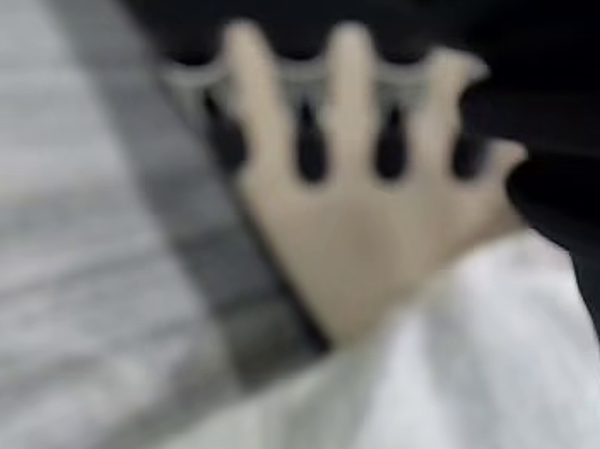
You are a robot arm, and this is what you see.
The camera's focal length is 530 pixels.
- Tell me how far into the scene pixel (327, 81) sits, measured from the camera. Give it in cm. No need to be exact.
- 12 cm from the camera.
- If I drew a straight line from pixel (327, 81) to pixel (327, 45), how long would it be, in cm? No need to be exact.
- Estimated: 3 cm.
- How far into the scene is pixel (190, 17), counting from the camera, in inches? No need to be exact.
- It's 3 in away.
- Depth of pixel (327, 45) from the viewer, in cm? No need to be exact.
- Somewhere near 9 cm.
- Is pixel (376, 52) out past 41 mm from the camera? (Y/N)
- Y
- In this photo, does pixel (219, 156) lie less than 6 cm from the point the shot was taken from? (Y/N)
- N
